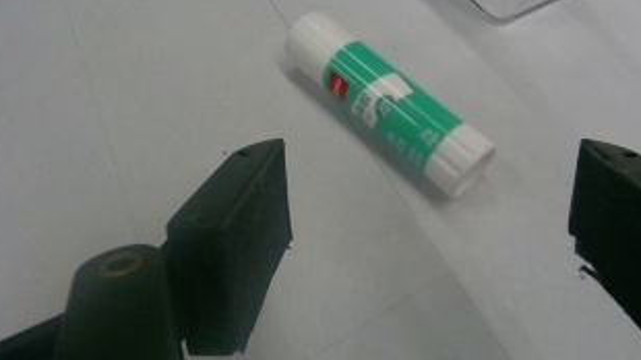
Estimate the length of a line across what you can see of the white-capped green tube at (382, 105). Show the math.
Real span ≈ 2.4 cm
Opposite edges: (367, 124), (406, 76)
Span in the image = sqrt((406 - 367)^2 + (124 - 76)^2) = 62 px
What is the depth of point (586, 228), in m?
0.095
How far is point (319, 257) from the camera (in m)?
0.160
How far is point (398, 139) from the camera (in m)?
0.168
